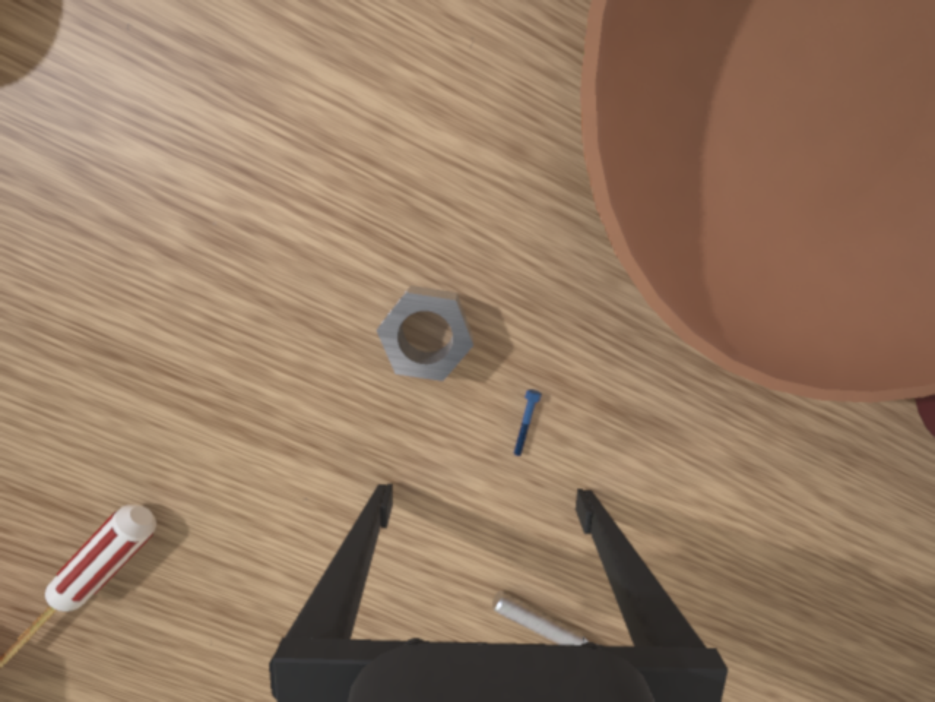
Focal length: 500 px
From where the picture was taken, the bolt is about 170 mm away.
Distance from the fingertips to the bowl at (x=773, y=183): 135 mm.
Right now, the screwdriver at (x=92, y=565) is 137 mm from the gripper tips.
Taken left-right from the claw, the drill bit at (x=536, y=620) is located 20 mm to the right.
